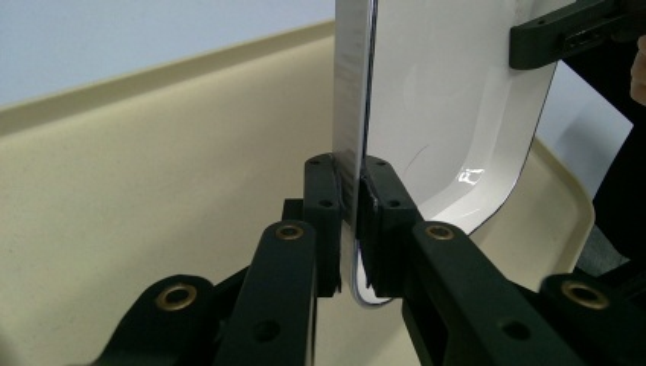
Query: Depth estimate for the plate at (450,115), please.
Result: 16.8 cm
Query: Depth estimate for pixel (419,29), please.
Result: 12.5 cm
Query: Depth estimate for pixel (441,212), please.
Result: 18.4 cm
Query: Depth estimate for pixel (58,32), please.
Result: 18.8 cm
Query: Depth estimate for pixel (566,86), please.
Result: 41.3 cm
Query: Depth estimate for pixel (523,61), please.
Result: 16.6 cm
